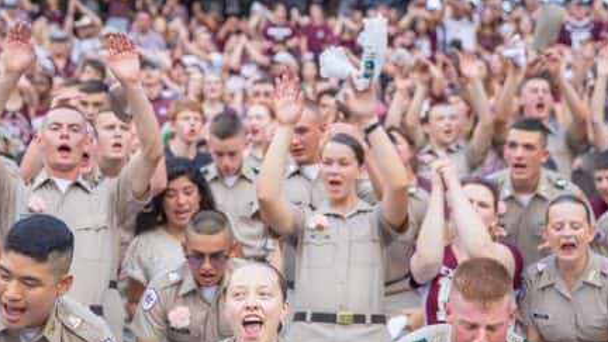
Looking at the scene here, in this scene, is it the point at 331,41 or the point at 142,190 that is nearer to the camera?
the point at 142,190

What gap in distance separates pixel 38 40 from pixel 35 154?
846 centimetres

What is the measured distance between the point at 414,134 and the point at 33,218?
4.91m

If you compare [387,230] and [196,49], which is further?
[196,49]

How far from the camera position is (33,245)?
15.4ft

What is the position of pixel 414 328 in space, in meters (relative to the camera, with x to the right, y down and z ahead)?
(0.61, 0.87, 6.57)

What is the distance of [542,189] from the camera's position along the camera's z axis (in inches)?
295

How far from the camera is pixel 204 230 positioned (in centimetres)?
603

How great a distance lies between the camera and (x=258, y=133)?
8.85 metres

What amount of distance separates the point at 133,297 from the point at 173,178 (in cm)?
76

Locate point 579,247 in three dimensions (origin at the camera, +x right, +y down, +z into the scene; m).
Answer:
(1.47, 0.40, 6.35)

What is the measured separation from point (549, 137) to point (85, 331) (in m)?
5.11

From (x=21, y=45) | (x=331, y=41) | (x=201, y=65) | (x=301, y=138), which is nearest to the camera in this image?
(x=21, y=45)

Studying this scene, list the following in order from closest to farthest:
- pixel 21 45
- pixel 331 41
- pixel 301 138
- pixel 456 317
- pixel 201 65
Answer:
pixel 456 317, pixel 21 45, pixel 301 138, pixel 201 65, pixel 331 41

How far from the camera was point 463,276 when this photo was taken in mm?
4583

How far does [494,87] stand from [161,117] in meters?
3.01

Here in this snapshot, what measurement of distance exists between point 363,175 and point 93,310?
2.29 m

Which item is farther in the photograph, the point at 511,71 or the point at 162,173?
the point at 511,71

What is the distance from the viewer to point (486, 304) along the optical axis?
14.8 ft

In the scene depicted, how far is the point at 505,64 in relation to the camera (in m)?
10.1

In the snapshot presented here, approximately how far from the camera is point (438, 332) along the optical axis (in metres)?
4.88

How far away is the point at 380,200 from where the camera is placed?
715 cm

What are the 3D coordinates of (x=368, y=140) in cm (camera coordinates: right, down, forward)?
(34, -17, 639)
